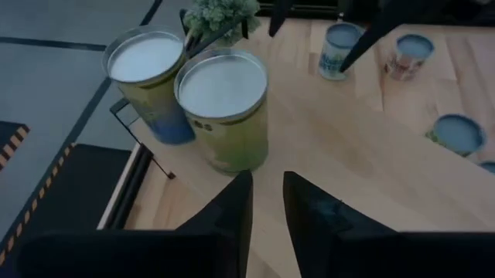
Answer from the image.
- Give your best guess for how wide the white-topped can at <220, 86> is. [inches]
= 2.3
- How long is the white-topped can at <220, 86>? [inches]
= 4.2
